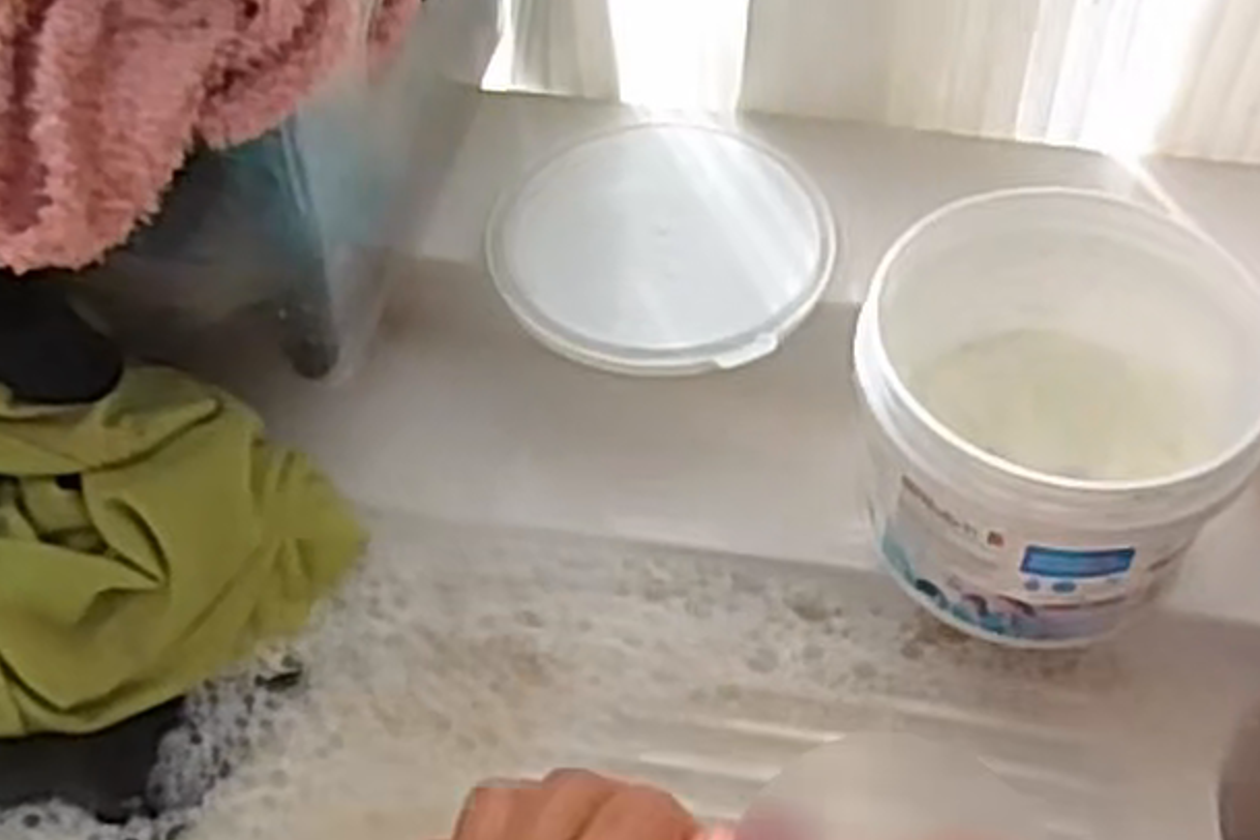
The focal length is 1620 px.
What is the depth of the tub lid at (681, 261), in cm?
60.9
